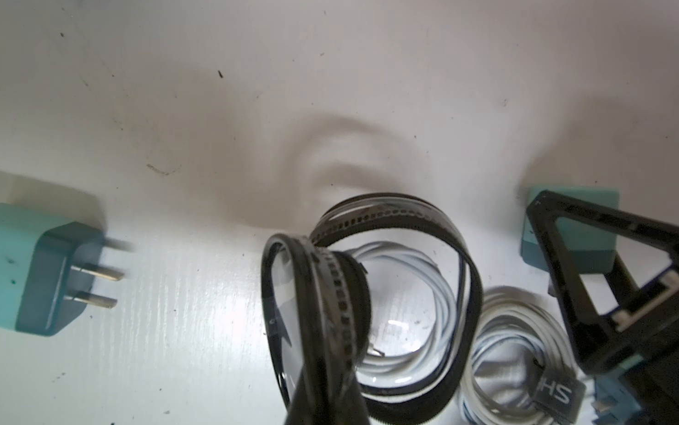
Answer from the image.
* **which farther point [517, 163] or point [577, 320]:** Point [517, 163].
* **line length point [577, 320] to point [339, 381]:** 5in.
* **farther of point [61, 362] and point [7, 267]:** Point [61, 362].
